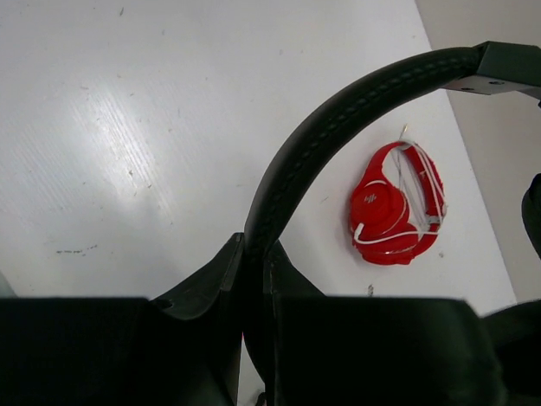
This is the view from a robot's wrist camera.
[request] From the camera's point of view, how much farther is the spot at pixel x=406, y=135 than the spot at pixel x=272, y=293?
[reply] 19.0 in
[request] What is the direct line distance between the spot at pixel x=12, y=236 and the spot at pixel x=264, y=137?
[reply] 12.2 in
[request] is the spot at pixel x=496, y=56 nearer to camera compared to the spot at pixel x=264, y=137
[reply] yes
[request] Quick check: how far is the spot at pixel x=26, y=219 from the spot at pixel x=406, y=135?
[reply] 21.3 in
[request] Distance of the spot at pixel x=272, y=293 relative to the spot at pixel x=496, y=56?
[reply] 4.0 in
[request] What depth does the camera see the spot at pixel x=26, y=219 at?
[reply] 13.9 in
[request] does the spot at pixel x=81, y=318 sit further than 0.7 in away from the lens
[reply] yes
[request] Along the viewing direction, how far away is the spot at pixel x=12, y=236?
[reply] 13.7 in
